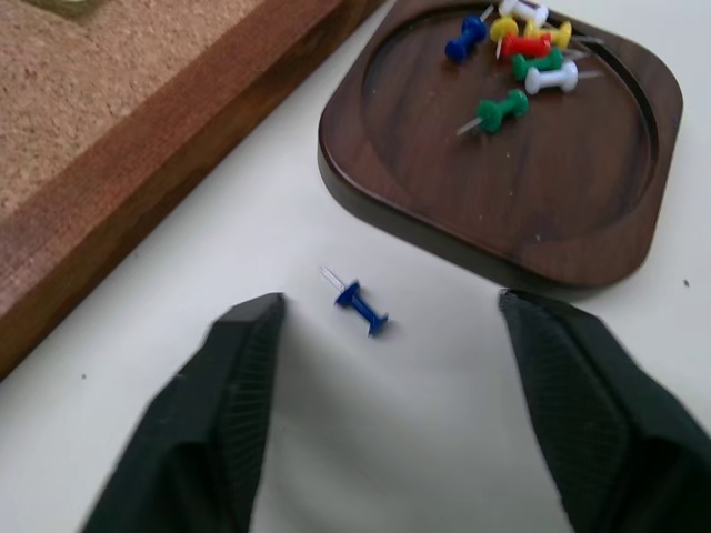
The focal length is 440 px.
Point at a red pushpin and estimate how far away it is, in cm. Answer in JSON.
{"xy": [529, 47], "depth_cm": 12.9}
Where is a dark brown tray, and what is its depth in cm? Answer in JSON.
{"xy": [553, 194], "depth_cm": 11.4}
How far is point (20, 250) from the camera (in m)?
0.089
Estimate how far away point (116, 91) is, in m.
0.111
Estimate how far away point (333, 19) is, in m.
0.130
